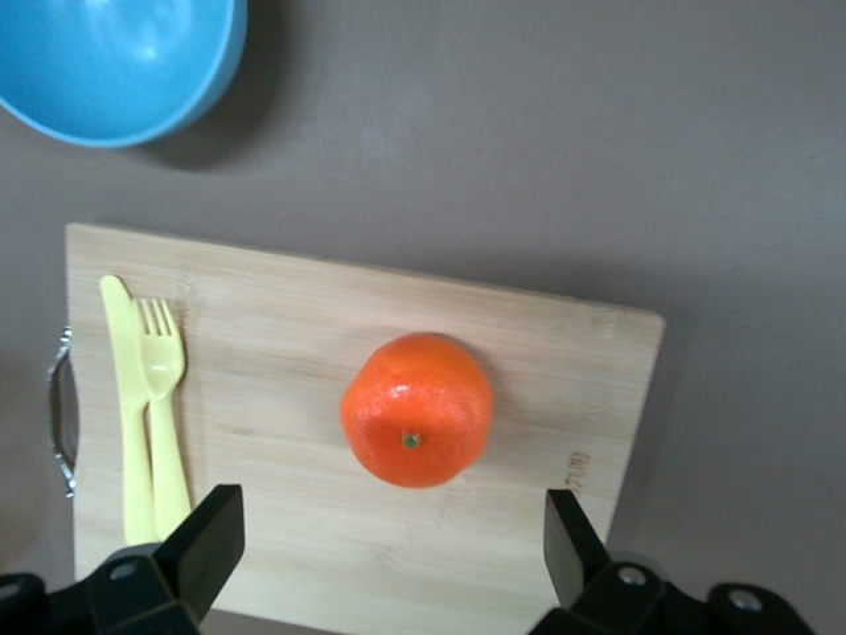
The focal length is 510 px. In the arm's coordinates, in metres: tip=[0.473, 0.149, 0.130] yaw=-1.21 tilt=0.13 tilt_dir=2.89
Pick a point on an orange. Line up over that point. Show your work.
Orange: at (417, 412)
Where the gripper would land: (416, 427)
Offset right in the image ~ 0.001 m
Offset up in the image ~ 0.007 m
Image right, in the arm's axes = (cos(yaw), sin(yaw)) = (cos(-1.21), sin(-1.21)) = (0.353, -0.936)
Image up, in the arm's axes = (-sin(yaw), cos(yaw)) = (0.936, 0.353)
Move = offset right * image right + offset up * image up = 0.001 * (0.353, -0.936) + 0.007 * (0.936, 0.353) = (0.007, 0.002) m
New position = tip + move = (0.473, 0.149) + (0.007, 0.002) = (0.480, 0.151) m
Length of the move = sqrt(0.007**2 + 0.002**2) = 0.007 m
Already lined up (within 0.02 m)? 0.007 < 0.02, so yes
